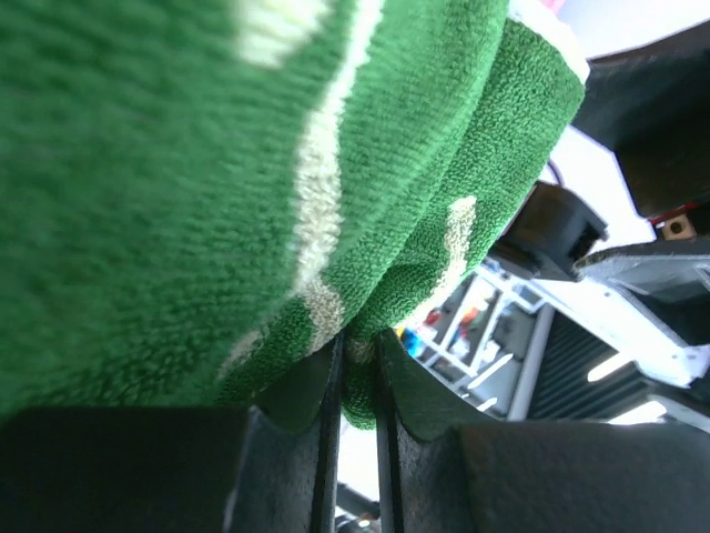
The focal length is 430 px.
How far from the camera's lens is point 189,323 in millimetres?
78

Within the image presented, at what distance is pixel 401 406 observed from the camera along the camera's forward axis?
0.077 meters

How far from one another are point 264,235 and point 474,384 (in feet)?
17.499

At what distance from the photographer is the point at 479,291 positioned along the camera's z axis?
18.046 feet

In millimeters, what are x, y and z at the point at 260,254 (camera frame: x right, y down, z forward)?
(-20, -3, 84)

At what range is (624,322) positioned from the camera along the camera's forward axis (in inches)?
17.19

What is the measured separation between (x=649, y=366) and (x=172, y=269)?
1.719ft

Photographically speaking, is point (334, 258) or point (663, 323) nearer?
point (334, 258)

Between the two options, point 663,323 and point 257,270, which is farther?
point 663,323

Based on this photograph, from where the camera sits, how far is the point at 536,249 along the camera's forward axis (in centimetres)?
38.3

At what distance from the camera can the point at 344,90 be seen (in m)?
0.083

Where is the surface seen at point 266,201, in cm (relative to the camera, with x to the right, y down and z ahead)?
(-1.8, -1.3, 8.0)

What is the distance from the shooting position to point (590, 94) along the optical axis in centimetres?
17.6

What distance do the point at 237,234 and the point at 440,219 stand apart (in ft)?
0.221

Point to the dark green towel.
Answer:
[166, 167]

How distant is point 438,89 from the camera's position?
0.326 feet

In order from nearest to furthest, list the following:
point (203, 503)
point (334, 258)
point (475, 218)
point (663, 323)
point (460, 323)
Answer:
point (203, 503)
point (334, 258)
point (475, 218)
point (663, 323)
point (460, 323)
